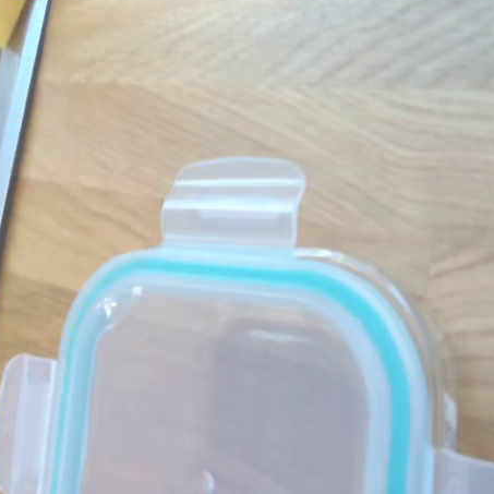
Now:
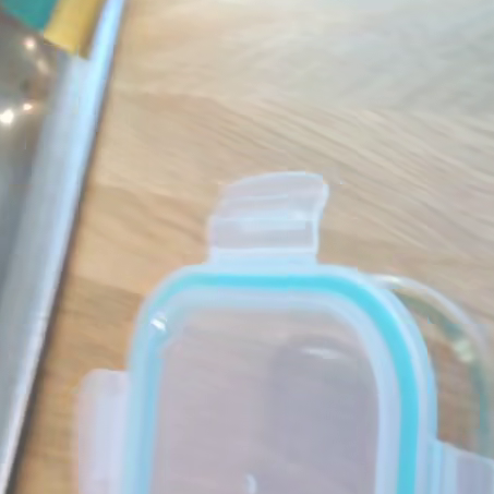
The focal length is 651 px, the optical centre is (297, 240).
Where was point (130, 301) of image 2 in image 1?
[61, 296]
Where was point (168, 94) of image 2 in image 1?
[96, 82]
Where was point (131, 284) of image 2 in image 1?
[62, 278]
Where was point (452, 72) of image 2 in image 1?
[368, 46]
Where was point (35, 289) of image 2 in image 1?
out of view
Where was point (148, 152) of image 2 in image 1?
[78, 142]
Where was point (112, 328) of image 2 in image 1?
[45, 325]
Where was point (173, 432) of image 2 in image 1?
[103, 429]
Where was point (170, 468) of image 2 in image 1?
[101, 466]
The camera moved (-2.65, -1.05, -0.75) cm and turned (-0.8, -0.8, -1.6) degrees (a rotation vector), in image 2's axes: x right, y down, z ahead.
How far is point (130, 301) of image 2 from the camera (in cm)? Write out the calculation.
Match in image 1: (61, 296)
Lens distortion: small
Corrected for the turn = (61, 296) rotated by (0.8, 0.8, 1.6) degrees = (70, 280)
Parallax in x = 70 − 130 = -60 px
Pixels from centre = 70 − 297 = -227 px
Depth = (focal length × move right − pixels from centre × move ahead) / parallax = (651 × (-2.65) − (-227) × (-0.75)) / (-60) = (-1725.15 − 170.25) / (-60) = -1895.4 / (-60) = 31.6 cm
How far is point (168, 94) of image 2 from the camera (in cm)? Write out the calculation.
Match in image 1: (96, 82)
Lens distortion: small
Corrected for the turn = (96, 82) rotated by (0.8, 0.8, 1.6) degrees = (110, 68)
Parallax in x = 110 − 168 = -58 px
Pixels from centre = 110 − 297 = -187 px
Depth = (focal length × move right − pixels from centre × move ahead) / parallax = (651 × (-2.65) − (-187) × (-0.75)) / (-58) = (-1725.15 − 140.25) / (-58) = -1865.4 / (-58) = 32.2 cm
